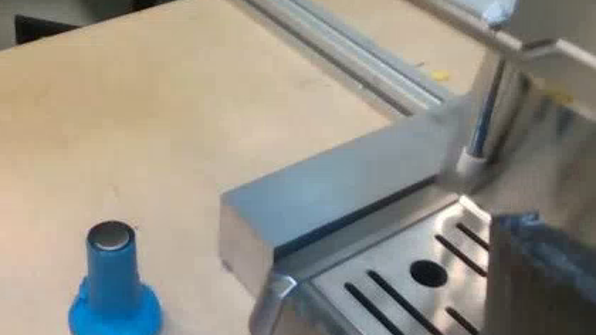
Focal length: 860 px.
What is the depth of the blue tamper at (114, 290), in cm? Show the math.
Real size ≈ 4.4 cm
Edge pixels: (81, 282), (157, 300)
Size in the image = sqrt((157 - 81)^2 + (300 - 282)^2) = 78 px
Distance = focal length * real size / size in the image = 860 * 4.4 / 78 = 48.5 cm
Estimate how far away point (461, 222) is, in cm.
46.6
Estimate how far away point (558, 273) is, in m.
0.091
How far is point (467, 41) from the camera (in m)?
0.718
